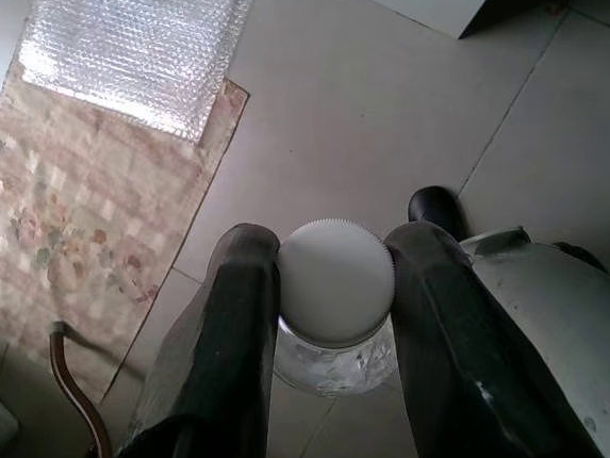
Q: Is the distance from the camera to the spot at pixel 186,186 greater than the distance to the spot at pixel 528,101?
A: yes
Q: Give the depth of the spot at pixel 132,64 relative to the camera. I need it in mm. Roughly is fine. Just the number.
A: 648
Q: does the spot at pixel 11,172 exceed 1700mm in distance from the camera
A: no
Q: how far is it the spot at pixel 11,172 to the spot at pixel 528,101
I need it in mm. Roughly is fine. Just the number.
A: 835
Q: Along the viewing direction, how far away is the spot at pixel 573,110 in mm? Roughly is fine. Just the number.
A: 564
